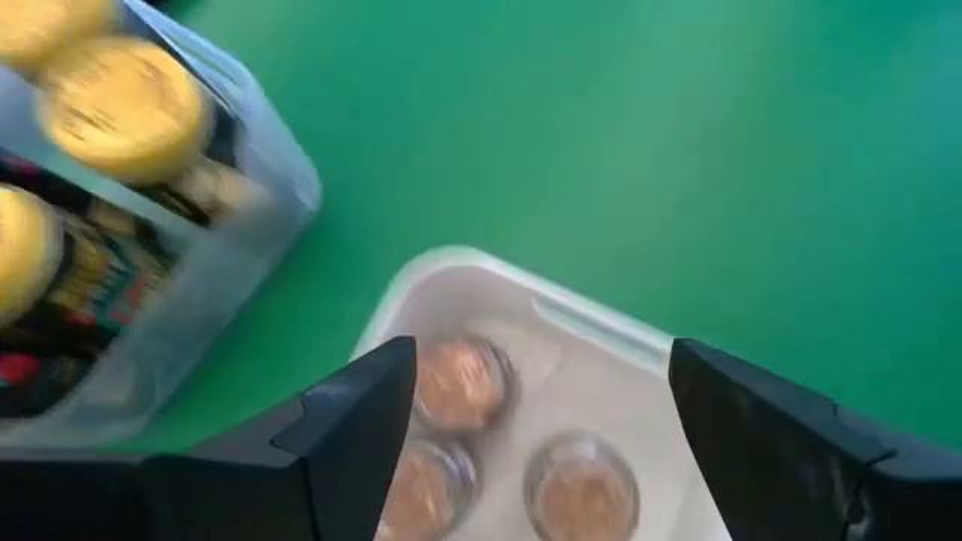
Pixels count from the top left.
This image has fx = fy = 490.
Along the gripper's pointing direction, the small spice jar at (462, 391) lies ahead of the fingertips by 7.8 cm.
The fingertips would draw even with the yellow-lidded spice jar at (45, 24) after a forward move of 9.2 cm.
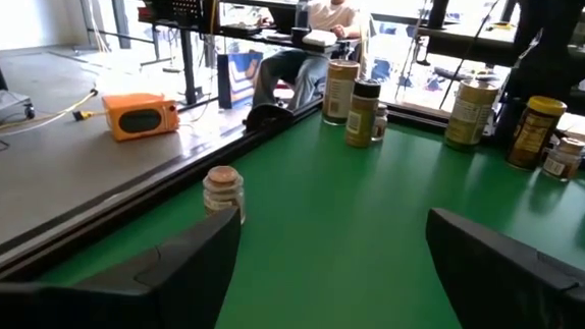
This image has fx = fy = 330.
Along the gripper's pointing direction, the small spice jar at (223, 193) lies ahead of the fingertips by 19.5 cm.
